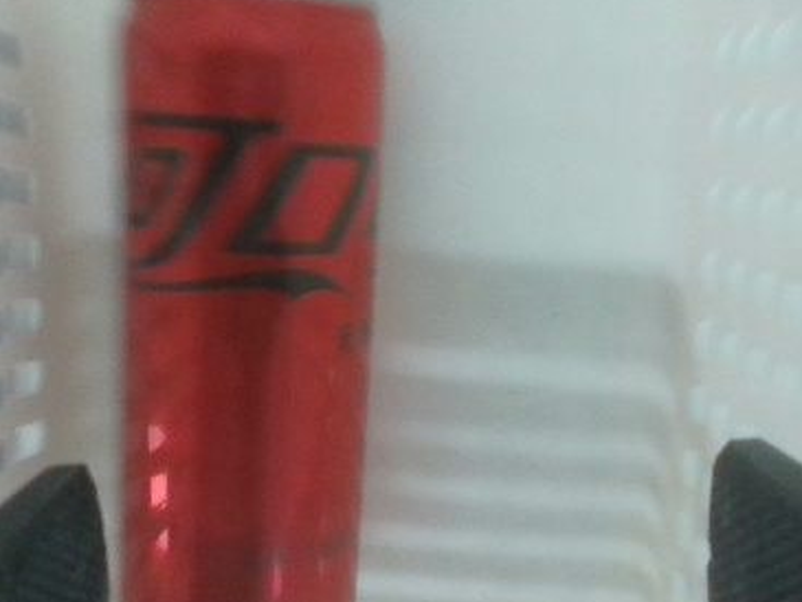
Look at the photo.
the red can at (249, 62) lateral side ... left
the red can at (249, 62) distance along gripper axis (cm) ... 8.5
